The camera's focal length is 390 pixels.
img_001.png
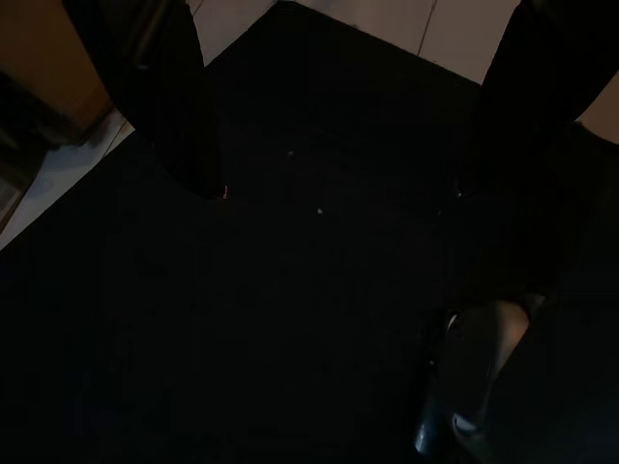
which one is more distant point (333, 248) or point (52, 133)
Point (52, 133).
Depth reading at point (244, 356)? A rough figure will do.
486 millimetres.
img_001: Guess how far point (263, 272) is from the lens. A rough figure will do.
524 millimetres.
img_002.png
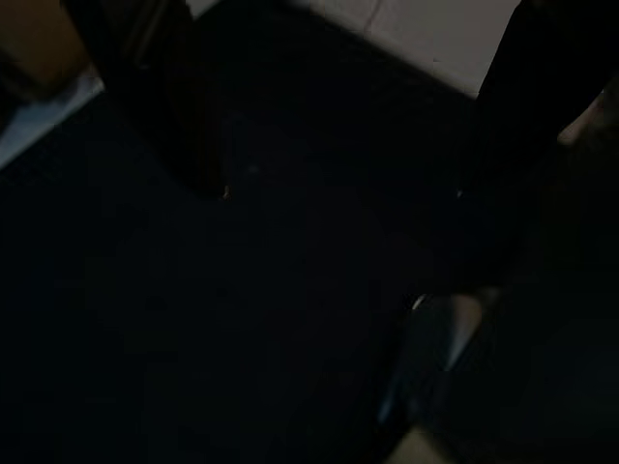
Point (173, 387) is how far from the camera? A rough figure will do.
383 millimetres.
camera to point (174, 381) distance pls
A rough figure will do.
385 millimetres.
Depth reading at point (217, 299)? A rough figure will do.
422 millimetres.
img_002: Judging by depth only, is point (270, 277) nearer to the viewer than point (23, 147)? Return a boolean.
True
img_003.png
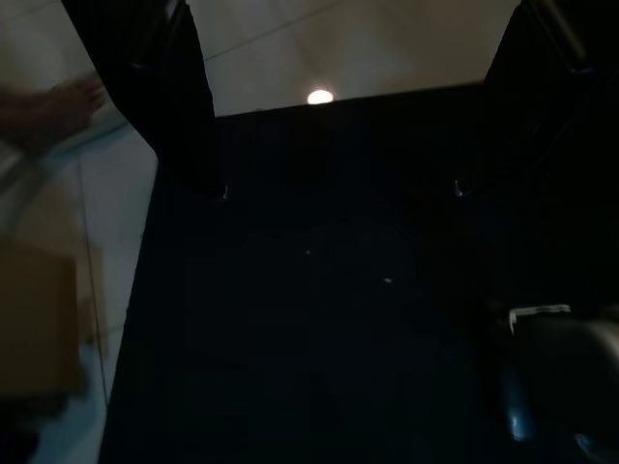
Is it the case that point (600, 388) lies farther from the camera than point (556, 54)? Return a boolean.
True
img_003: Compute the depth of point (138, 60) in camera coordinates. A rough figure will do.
66 millimetres.
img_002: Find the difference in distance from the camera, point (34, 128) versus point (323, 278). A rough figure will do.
99 millimetres.
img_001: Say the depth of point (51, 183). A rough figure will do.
739 millimetres.
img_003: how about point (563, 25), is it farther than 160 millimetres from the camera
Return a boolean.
False
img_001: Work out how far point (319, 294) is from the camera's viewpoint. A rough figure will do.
516 millimetres.
